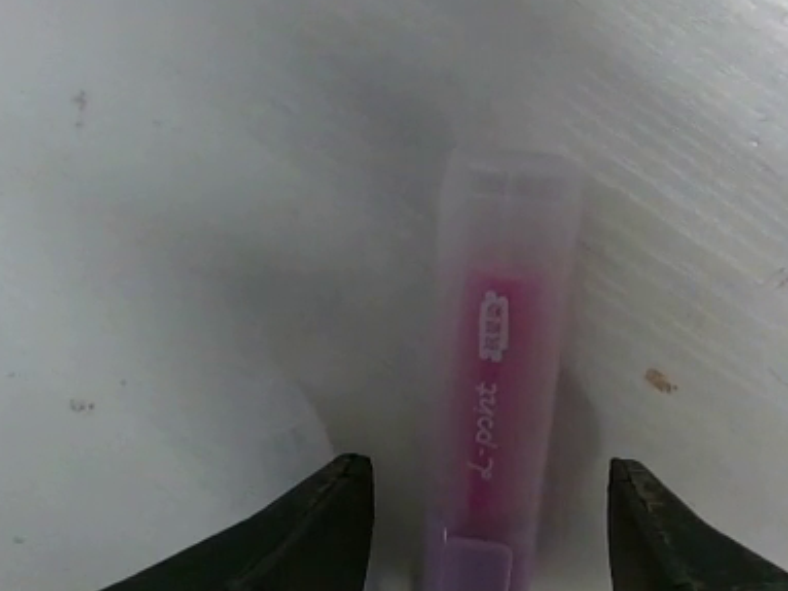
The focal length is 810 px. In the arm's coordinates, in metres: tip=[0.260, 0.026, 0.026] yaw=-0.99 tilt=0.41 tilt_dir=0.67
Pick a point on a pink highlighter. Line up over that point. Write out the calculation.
Pink highlighter: at (511, 204)
Going straight down, the gripper lands at: (488, 465)
Offset right in the image ≈ 0.004 m
Offset up in the image ≈ 0.049 m
Image right, in the arm's axes = (cos(yaw), sin(yaw)) = (cos(-0.99), sin(-0.99)) = (0.549, -0.836)
Image up, in the arm's axes = (-sin(yaw), cos(yaw)) = (0.836, 0.549)
Move = offset right × image right + offset up × image up = 0.004 × (0.549, -0.836) + 0.049 × (0.836, 0.549) = (0.043, 0.024) m
Target = tip + move = (0.260, 0.026) + (0.043, 0.024) = (0.303, 0.050) m
Length of the move = √(0.043² + 0.024²) = 0.049 m
Lined up before the move (within 0.02 m)? 0.049 ≥ 0.02, so no
